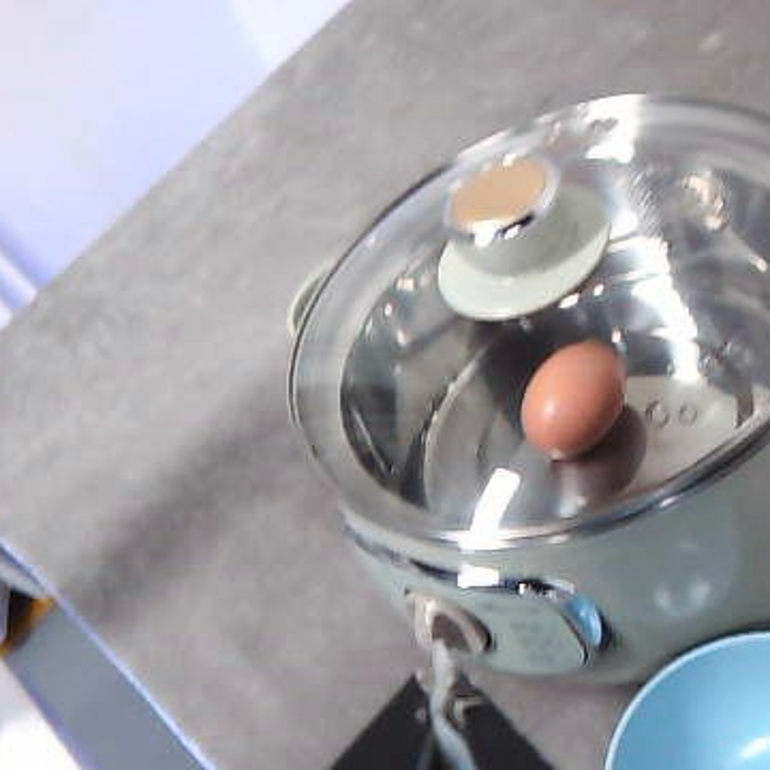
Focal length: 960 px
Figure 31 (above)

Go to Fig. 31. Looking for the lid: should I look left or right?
Right.

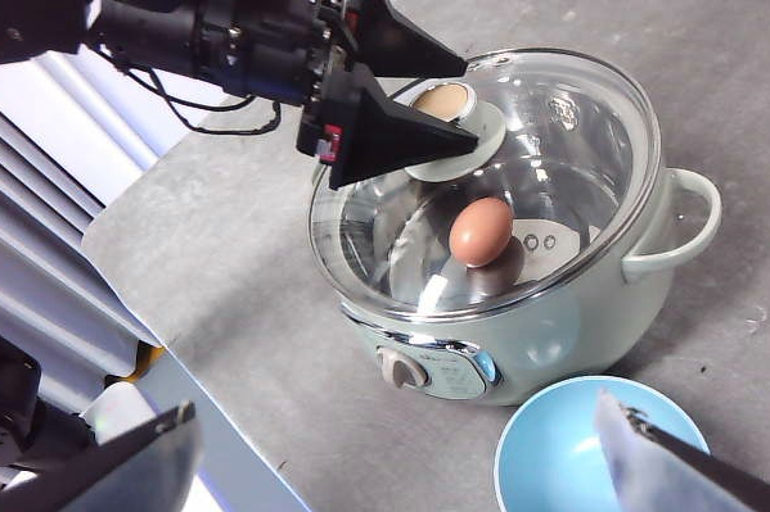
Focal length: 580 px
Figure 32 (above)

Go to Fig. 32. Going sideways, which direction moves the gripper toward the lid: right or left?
Right.

